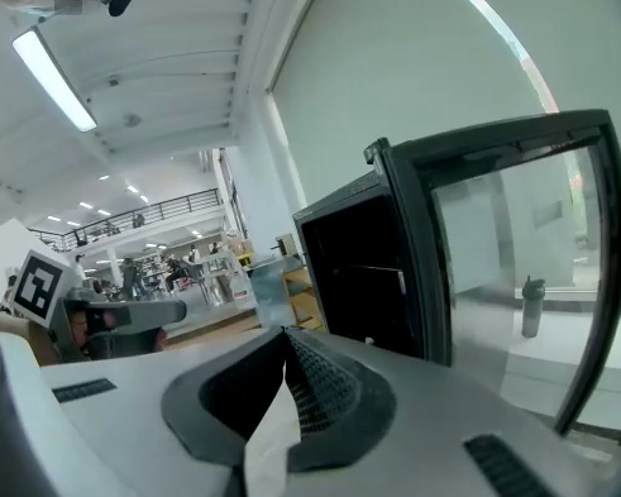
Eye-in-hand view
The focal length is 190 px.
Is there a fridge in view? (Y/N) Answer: Y
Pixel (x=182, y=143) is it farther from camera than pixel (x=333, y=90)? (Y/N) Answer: Y
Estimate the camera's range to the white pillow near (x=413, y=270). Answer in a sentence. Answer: There isn't a white pillow in this view.
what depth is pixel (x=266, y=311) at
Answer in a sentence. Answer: In this image, the depth of pixel (x=266, y=311) is roughly 1.68 m.
